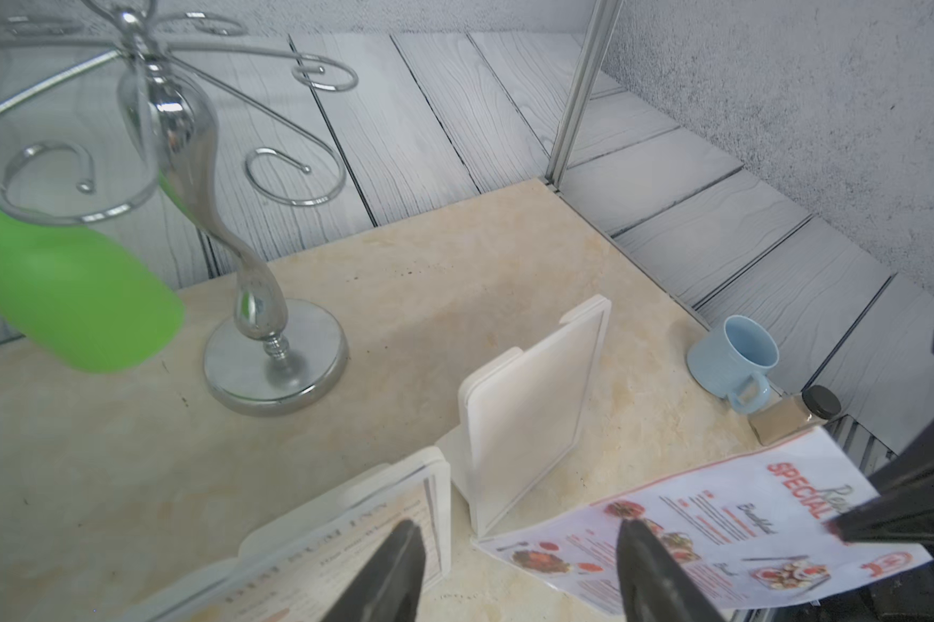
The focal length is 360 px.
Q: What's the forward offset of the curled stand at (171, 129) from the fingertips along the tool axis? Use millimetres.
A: 194 mm.
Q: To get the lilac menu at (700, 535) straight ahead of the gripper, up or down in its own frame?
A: Down.
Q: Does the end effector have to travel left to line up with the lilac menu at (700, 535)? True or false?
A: False.
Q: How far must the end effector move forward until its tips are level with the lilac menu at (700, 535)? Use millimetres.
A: 50 mm.
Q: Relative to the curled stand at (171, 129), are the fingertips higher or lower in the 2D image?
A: Lower.
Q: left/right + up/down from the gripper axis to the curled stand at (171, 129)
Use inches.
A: 8.5 in left; 3.6 in up.
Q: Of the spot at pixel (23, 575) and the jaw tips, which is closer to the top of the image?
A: The jaw tips.
